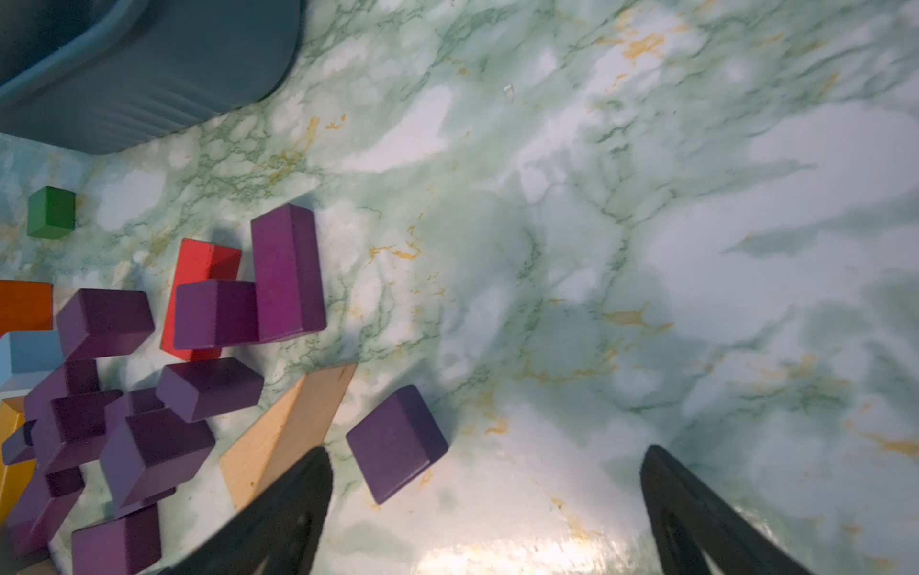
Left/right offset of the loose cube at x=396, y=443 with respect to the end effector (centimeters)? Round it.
3 centimeters left.
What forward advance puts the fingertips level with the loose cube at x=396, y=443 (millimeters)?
Roughly 22 millimeters.
